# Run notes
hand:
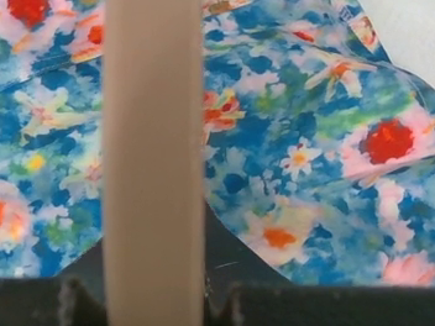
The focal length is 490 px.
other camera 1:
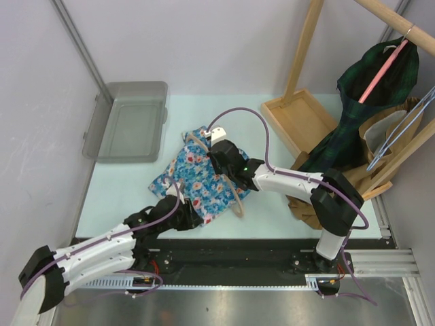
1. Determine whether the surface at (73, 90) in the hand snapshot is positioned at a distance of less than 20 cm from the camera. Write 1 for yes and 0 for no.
0
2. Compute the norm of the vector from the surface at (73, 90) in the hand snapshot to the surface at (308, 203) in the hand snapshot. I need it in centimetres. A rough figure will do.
14
